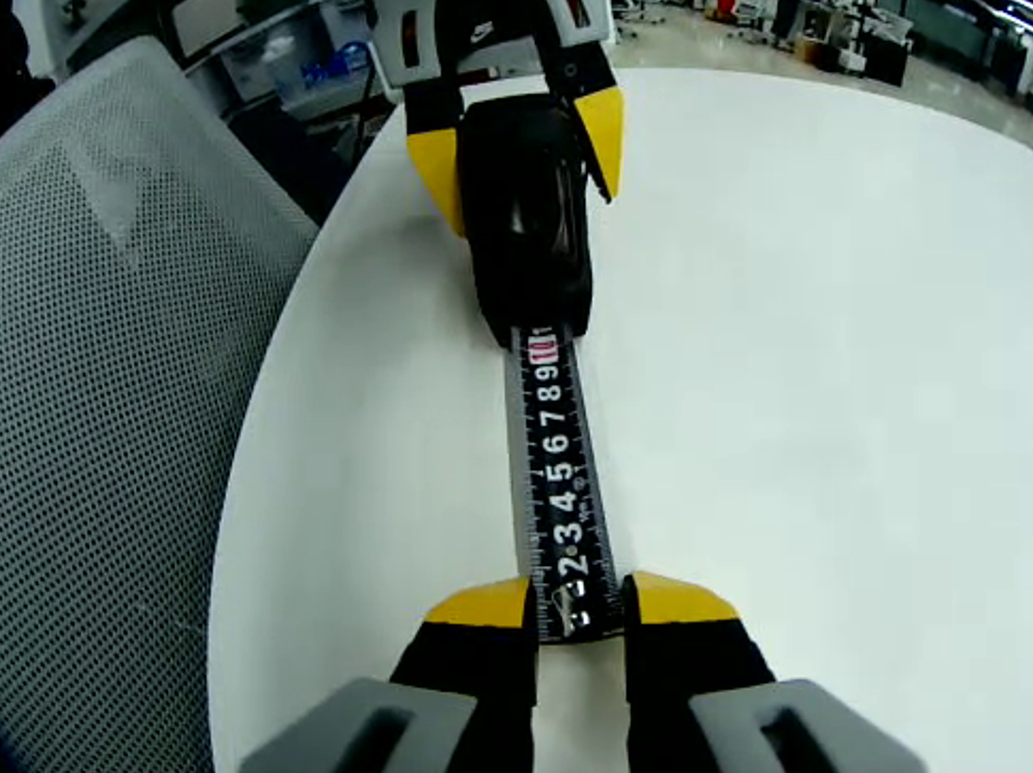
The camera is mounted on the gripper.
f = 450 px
How wide is the tape measure, so I know how far to open the claw? Use inches.
Answer:
~1.0 inches
